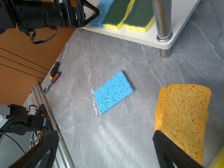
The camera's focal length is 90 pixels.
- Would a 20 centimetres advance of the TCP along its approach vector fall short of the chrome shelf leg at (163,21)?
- No.
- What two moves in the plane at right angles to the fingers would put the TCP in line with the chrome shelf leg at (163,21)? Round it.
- Right: 10 centimetres / up: 10 centimetres.
